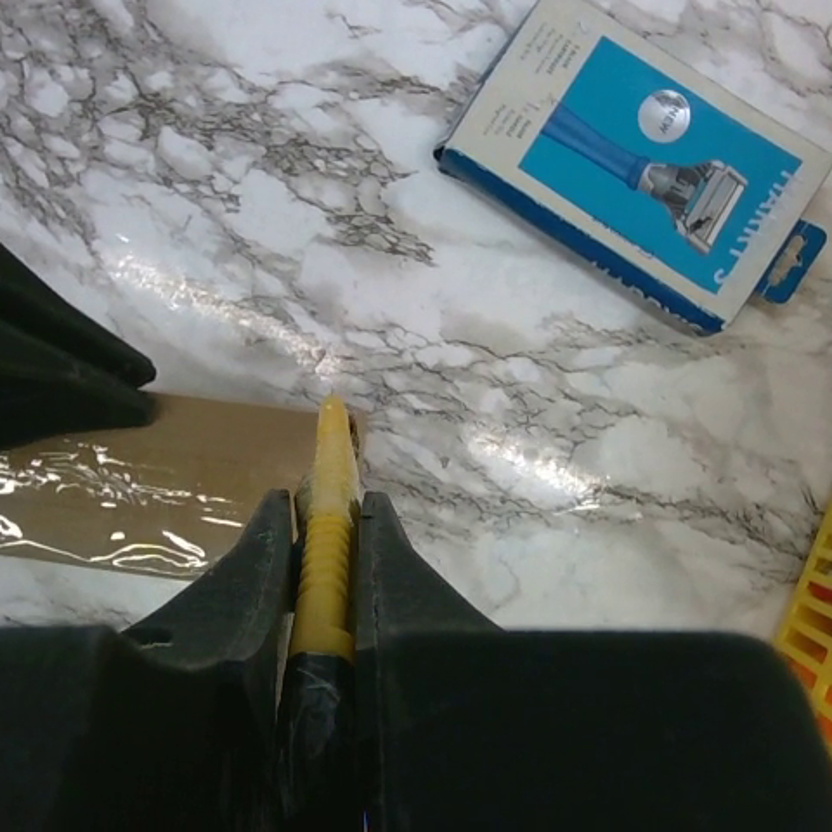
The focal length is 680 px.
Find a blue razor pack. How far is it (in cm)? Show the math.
Location: (597, 137)
Edges: (488, 69), (807, 268)
Size in pixels = sqrt((807 - 488)^2 + (268 - 69)^2) = 376 px
Physical size: about 21.5 cm
Depth = focal length * physical size / size in pixels = 680 * 21.5 / 376 = 38.9 cm
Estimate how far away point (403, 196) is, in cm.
41.1
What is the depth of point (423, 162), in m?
0.411
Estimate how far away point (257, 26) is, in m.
0.415
